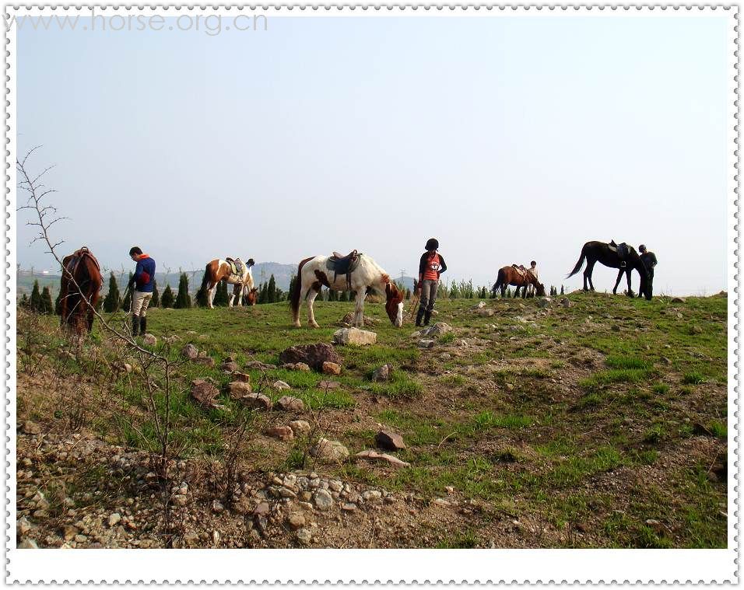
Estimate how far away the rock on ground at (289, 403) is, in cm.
687.5
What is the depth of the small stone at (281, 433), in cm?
608.2
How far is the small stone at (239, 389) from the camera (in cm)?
721.1
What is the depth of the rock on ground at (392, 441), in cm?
620.3
